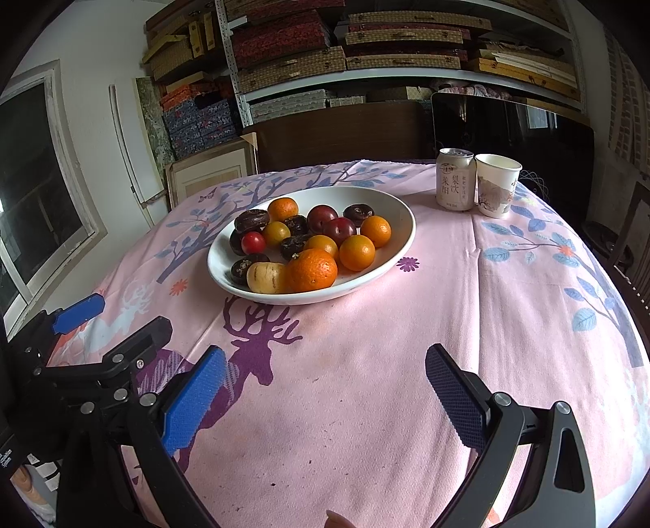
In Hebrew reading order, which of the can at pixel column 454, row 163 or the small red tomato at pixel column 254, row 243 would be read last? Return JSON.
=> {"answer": "the small red tomato"}
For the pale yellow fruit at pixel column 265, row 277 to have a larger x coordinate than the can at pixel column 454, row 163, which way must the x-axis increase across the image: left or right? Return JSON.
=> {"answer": "left"}
